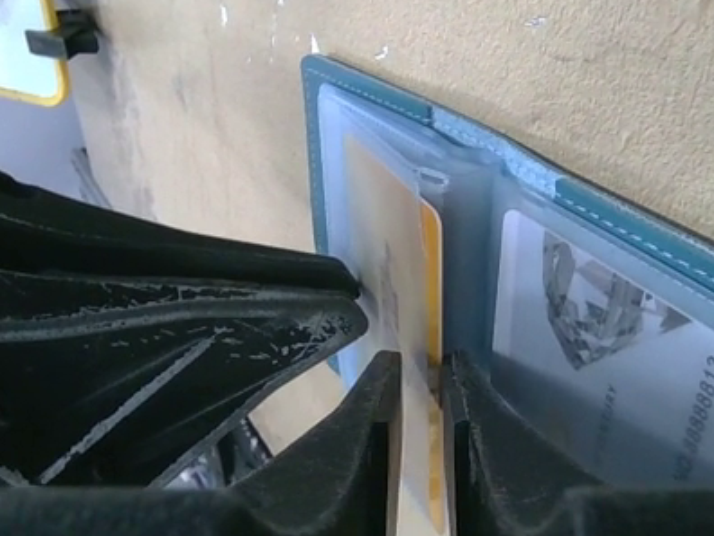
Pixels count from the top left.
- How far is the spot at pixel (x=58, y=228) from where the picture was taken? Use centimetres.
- ~15.8cm
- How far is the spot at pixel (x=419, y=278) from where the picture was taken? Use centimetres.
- ~14.6cm
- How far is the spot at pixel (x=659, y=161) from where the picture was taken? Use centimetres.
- ~10.5cm
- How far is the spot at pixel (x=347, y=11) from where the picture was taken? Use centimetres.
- ~17.8cm
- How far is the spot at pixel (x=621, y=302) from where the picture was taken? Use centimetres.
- ~11.1cm
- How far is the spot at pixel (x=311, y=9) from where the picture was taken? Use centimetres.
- ~19.5cm
